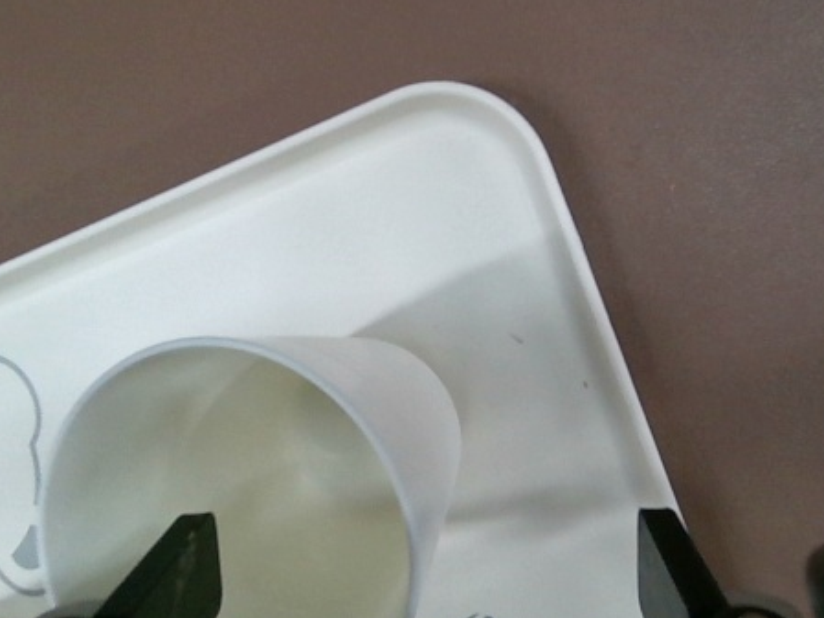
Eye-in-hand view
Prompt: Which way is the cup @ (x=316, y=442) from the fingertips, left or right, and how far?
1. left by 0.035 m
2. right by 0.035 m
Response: 1

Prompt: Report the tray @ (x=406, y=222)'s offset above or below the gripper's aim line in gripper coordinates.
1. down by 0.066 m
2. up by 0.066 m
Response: 2

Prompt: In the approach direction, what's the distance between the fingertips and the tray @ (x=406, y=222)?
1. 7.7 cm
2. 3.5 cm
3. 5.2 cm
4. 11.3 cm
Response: 3

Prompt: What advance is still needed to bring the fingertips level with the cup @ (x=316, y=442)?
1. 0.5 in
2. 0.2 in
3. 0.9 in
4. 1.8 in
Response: 4

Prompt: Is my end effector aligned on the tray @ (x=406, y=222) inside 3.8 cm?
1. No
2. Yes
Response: 1

